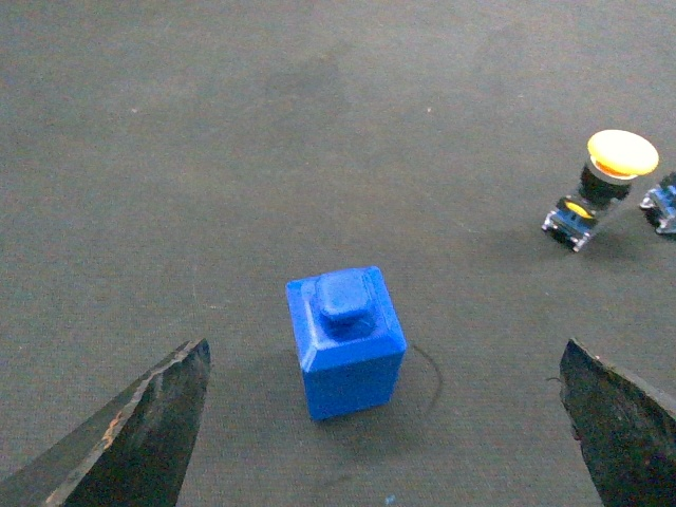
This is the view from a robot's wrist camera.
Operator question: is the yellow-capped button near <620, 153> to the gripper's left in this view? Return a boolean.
False
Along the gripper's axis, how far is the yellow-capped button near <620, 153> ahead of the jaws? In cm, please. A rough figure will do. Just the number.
18
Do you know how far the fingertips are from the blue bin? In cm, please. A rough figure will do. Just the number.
8
